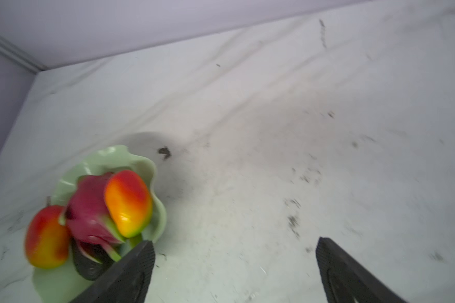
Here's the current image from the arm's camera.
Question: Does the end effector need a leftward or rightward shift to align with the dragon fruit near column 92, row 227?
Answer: From what I can see, left.

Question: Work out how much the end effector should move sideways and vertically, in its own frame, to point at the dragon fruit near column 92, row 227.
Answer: You'd move 18.4 cm left and 10.3 cm down.

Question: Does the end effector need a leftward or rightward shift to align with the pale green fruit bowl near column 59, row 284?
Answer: From what I can see, left.

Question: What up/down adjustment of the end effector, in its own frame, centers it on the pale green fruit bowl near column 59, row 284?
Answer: The gripper should go 19.2 cm down.

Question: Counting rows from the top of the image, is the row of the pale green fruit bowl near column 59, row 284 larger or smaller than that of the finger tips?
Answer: The row number is larger for the pale green fruit bowl near column 59, row 284.

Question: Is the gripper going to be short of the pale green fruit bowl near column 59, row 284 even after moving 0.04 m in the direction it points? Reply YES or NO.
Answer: YES

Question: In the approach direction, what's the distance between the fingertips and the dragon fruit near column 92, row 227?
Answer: Still 10.2 cm.

